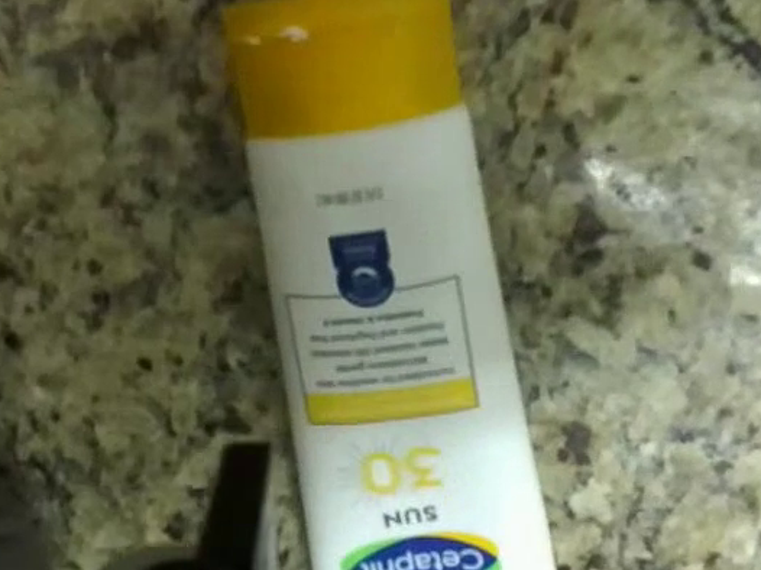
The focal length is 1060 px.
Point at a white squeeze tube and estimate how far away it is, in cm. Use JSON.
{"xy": [413, 449], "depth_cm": 21.9}
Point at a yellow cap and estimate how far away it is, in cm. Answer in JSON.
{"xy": [343, 51], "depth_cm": 18.8}
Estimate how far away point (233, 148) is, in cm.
22.4
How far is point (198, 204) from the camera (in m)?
0.228
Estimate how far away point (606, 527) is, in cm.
24.1
